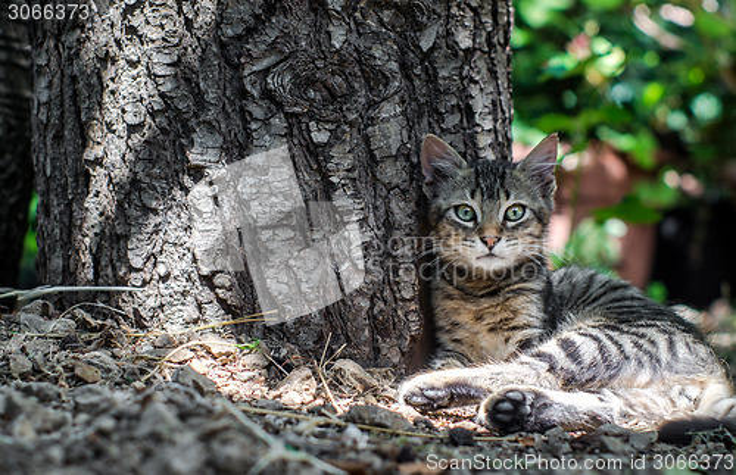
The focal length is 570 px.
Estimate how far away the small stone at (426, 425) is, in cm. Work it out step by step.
Endpoints: (413, 421), (437, 427)
Physical size ≈ 8.9 cm
Apparent size = sqrt((437 - 413)^2 + (427 - 421)^2) = 25 px
Distance = focal length * physical size / apparent size = 570 * 8.9 / 25 = 202.9 cm
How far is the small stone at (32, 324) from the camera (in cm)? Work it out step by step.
Endpoints: (19, 322), (46, 322)
Physical size ≈ 10.7 cm
Apparent size = 46 - 19 = 27 px
Distance = focal length * physical size / apparent size = 570 * 10.7 / 27 = 225.9 cm
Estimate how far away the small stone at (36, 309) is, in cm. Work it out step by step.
Endpoints: (21, 305), (53, 312)
Physical size ≈ 13.7 cm
Apparent size = sqrt((53 - 21)^2 + (312 - 305)^2) = 33 px
Distance = focal length * physical size / apparent size = 570 * 13.7 / 33 = 236.6 cm
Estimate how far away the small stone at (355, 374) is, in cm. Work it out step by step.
Endpoints: (336, 360), (370, 390)
Physical size ≈ 18.0 cm
Apparent size = sqrt((370 - 336)^2 + (390 - 360)^2) = 45 px
Distance = focal length * physical size / apparent size = 570 * 18.0 / 45 = 228.0 cm
